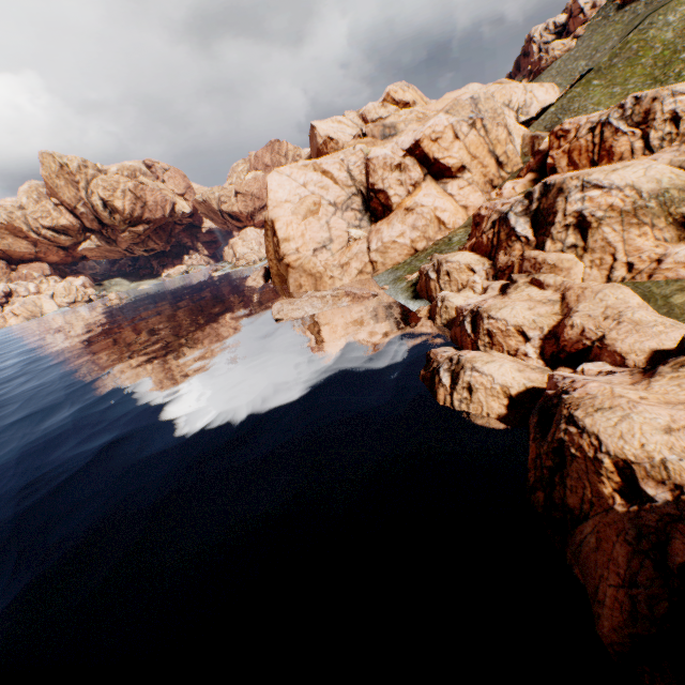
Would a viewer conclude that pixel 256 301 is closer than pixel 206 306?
Yes

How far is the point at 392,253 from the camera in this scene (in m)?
51.3

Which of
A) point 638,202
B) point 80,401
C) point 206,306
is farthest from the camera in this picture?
point 206,306

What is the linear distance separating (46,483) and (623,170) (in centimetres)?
4174

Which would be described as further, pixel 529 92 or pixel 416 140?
pixel 529 92

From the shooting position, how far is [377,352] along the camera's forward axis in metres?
27.1

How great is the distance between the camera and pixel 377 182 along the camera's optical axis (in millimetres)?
57781

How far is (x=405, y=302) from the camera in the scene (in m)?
37.1

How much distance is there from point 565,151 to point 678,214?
104 feet

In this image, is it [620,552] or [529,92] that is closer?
[620,552]

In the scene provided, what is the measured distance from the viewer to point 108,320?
237 ft

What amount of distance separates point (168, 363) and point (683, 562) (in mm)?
38935

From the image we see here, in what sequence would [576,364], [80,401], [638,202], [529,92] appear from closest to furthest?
1. [576,364]
2. [638,202]
3. [80,401]
4. [529,92]

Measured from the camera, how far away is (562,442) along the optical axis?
35.9 ft

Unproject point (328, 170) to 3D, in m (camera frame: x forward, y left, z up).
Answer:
(60.19, 2.54, 30.19)

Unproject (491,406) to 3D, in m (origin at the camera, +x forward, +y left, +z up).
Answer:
(17.17, -7.49, -3.19)

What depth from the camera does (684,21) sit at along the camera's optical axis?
60.0 metres

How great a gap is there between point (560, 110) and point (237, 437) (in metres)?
80.7

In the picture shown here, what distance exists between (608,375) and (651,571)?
7814mm

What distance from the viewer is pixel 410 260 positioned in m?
48.9

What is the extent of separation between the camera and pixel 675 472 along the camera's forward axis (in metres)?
8.32

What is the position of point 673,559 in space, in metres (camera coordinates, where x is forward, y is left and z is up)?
(7.72, -7.47, -4.88)

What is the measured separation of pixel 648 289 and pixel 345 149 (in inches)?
2244
